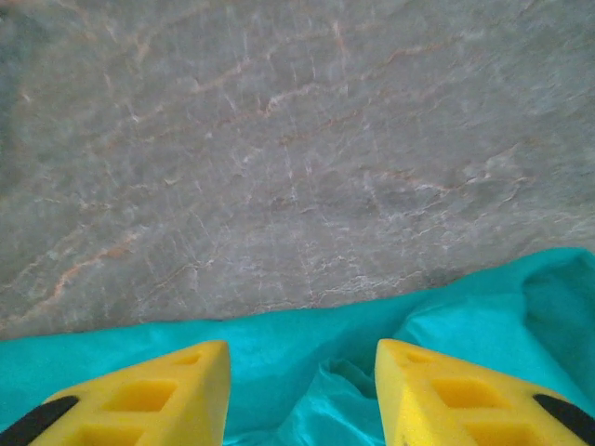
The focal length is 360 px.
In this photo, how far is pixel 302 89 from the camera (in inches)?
9.38

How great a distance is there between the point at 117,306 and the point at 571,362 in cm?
27.1

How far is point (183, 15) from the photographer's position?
0.949 ft

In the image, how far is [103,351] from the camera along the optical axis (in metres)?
0.248

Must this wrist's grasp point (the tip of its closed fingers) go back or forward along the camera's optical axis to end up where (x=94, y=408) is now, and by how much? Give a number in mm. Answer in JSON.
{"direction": "back", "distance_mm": 33}

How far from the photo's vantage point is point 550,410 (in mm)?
59

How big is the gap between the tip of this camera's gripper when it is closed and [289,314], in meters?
0.112

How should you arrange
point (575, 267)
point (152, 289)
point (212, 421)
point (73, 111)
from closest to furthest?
point (212, 421) < point (575, 267) < point (152, 289) < point (73, 111)

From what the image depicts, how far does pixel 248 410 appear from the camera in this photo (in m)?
0.208

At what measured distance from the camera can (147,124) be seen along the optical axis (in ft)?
0.922

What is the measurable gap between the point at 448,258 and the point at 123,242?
0.732 ft

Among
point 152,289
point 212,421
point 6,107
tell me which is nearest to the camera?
point 212,421

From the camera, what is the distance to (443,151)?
20.0cm

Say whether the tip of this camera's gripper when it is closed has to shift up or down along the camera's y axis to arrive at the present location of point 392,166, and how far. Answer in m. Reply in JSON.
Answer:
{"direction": "up", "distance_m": 0.066}

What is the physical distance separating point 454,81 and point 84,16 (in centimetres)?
33.4

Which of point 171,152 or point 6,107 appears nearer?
point 171,152

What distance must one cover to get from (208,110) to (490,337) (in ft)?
0.738

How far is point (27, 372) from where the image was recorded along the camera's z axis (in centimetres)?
27.0

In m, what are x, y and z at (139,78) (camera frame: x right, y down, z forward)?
(-0.131, -0.115, 0.293)

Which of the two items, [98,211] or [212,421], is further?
[98,211]

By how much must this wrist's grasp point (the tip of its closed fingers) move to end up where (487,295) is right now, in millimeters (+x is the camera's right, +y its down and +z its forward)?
(72, -6, 46)

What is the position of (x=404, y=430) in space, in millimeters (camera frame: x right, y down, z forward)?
(20, 41, 70)

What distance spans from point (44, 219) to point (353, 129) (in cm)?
26.7

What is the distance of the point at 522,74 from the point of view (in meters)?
0.193

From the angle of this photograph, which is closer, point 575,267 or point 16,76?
point 575,267

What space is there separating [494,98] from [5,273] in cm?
39.1

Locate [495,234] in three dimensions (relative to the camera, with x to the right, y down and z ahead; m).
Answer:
(0.099, 0.007, 0.184)
